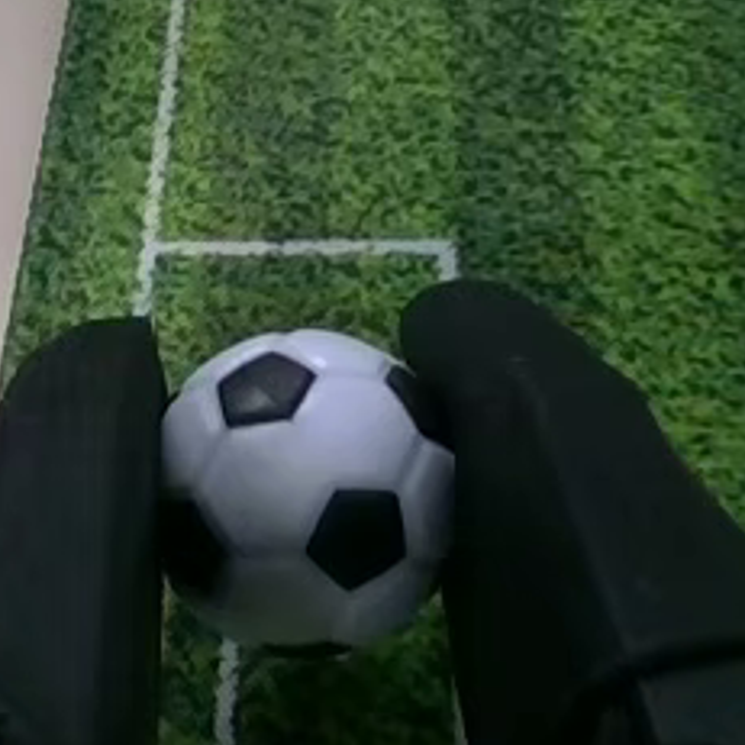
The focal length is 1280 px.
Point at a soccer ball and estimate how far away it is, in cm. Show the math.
Location: (307, 472)
Opposite edges: (307, 330), (307, 653)
Size in the image = 653 − 330 = 323 px
Actual size ≈ 2.1 cm
Depth = focal length × actual size ÷ size in the image = 1280 × 2.1 ÷ 323 = 8.3 cm
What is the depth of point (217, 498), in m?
0.08
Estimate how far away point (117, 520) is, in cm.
7.1
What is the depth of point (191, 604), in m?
0.09
